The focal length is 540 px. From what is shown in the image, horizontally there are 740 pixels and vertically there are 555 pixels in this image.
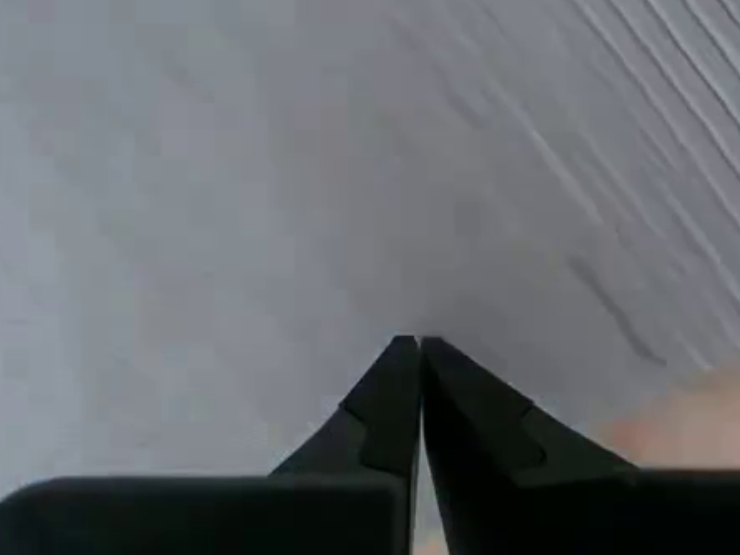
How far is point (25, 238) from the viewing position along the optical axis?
12.5 centimetres

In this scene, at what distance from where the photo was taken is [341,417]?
0.070 m

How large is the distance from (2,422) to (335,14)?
0.130m

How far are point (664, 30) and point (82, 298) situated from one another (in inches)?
5.10

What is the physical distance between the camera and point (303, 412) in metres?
0.119

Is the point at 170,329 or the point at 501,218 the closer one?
the point at 501,218

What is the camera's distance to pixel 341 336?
0.113m

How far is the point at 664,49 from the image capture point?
3.44 inches

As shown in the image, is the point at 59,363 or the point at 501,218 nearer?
the point at 501,218

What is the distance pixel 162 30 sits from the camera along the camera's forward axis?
106 mm

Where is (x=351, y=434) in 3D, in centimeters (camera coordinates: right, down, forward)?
(-0.2, 1.9, 6.6)

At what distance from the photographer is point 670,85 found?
0.088m

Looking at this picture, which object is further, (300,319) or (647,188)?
(300,319)

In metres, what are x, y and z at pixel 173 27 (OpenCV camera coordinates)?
(-0.039, -0.049, 0.105)

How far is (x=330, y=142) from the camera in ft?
0.336

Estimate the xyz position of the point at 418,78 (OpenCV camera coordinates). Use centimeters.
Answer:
(0.9, -3.6, 9.7)

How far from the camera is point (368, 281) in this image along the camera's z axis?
0.108 m

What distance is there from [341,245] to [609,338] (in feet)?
0.177
